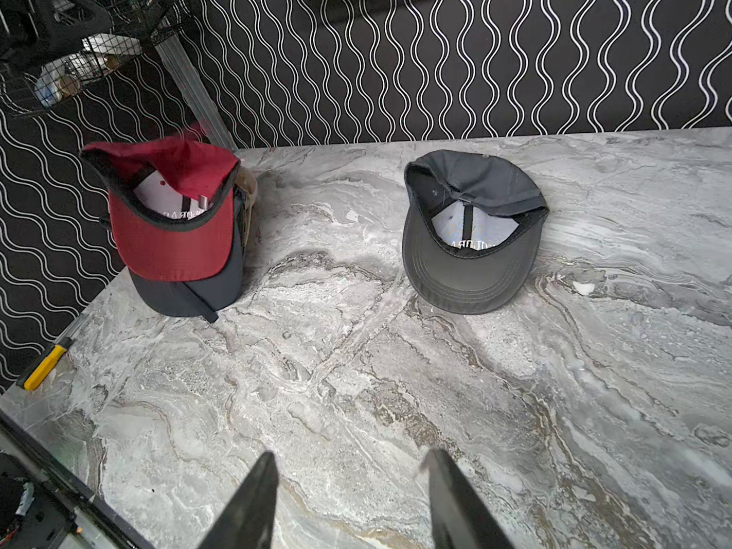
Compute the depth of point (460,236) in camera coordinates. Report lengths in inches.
19.5 inches

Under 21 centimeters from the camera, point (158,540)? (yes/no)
no

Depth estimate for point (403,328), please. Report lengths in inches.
17.2 inches

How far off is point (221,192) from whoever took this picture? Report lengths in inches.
19.0 inches

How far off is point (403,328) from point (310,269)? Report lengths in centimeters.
19.0 centimeters

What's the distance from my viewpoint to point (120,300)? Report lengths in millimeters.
633 millimeters

